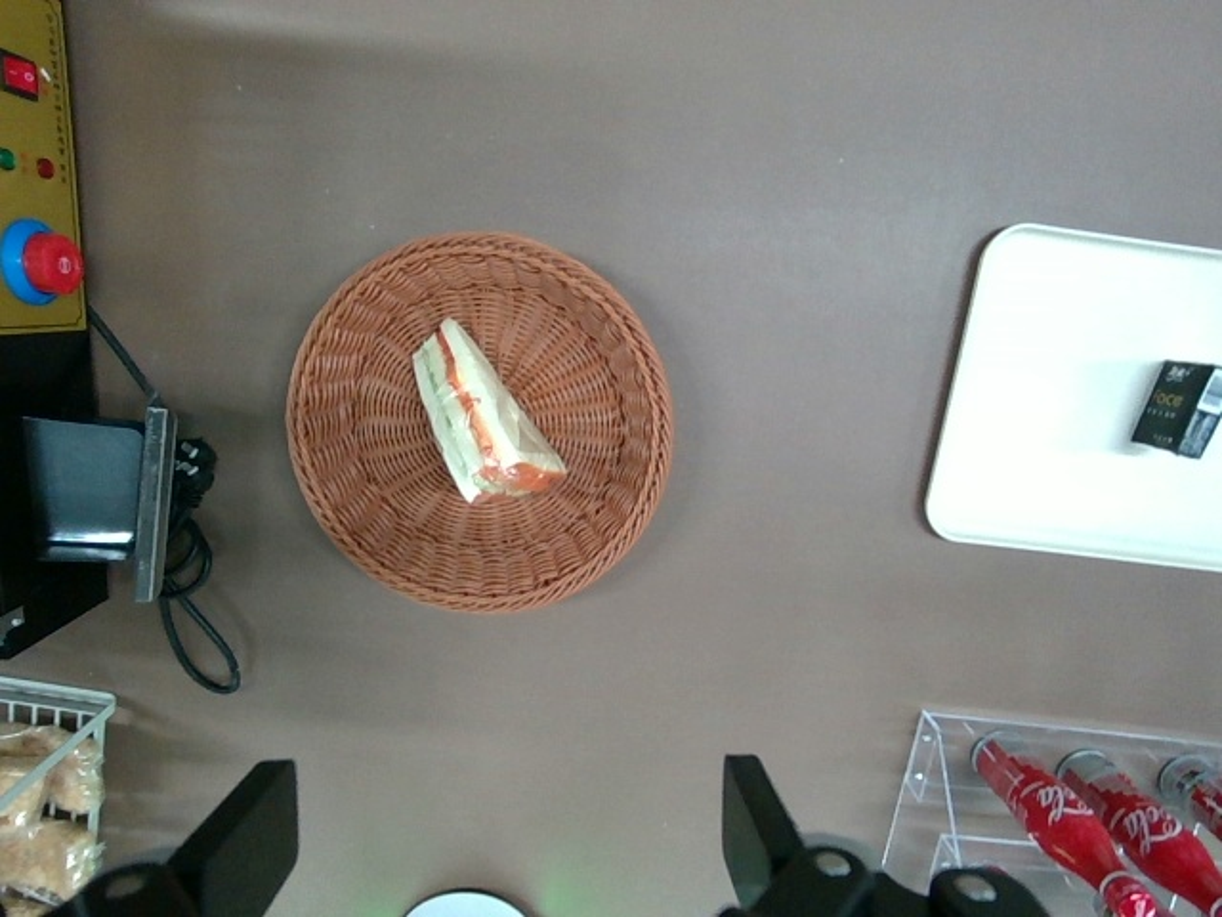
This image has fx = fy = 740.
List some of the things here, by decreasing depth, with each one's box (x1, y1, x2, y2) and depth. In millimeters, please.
- clear plastic bin: [884, 711, 1222, 915]; 712 mm
- white wire basket: [0, 676, 116, 835]; 650 mm
- plastic-wrapped bread: [0, 820, 101, 900]; 647 mm
- plastic-wrapped bread: [0, 724, 105, 814]; 640 mm
- white tray: [926, 224, 1222, 569]; 611 mm
- brown wicker basket: [286, 233, 674, 613]; 608 mm
- red coca-cola bottle: [972, 734, 1165, 917]; 591 mm
- small black box: [1132, 361, 1222, 458]; 589 mm
- red coca-cola bottle: [1058, 751, 1222, 917]; 588 mm
- wrapped sandwich: [414, 319, 567, 502]; 498 mm

